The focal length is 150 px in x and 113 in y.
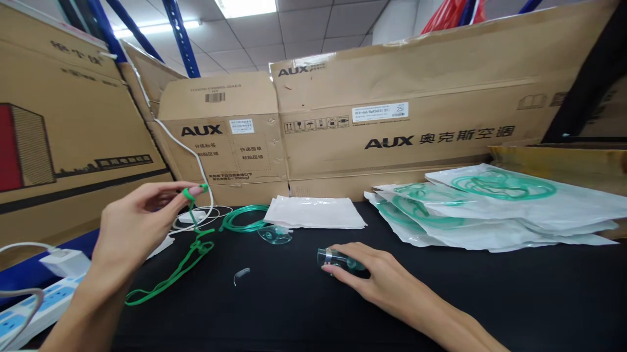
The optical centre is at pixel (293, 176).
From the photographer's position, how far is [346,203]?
0.486 metres

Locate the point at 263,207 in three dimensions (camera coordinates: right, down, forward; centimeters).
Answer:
(-9.4, 12.8, 48.6)

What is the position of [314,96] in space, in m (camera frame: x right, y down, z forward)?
(0.059, -0.291, 0.420)

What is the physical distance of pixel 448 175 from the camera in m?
0.439

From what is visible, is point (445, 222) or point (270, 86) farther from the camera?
point (270, 86)

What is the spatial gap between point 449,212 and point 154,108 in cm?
78.4

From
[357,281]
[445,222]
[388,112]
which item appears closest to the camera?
[357,281]

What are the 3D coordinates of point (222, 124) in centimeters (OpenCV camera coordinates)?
(-20.1, -19.6, 44.0)

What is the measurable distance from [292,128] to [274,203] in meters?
0.309

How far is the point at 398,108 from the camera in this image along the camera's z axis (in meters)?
0.404

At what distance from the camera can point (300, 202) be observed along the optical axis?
0.506 metres

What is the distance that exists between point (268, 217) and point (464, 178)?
0.538 meters

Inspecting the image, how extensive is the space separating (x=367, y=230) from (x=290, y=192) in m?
0.265

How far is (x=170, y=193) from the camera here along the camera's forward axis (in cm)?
23.2

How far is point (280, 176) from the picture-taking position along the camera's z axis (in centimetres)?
50.0

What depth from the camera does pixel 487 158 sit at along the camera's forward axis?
0.448m

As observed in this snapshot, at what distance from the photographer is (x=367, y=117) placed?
41.6cm

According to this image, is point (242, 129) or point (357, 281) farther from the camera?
point (242, 129)

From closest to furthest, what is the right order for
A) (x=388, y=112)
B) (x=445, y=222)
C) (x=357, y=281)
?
(x=357, y=281) < (x=445, y=222) < (x=388, y=112)

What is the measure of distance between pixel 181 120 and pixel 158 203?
0.364 m

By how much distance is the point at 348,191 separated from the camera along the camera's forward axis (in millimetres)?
517

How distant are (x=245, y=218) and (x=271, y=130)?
1.157ft
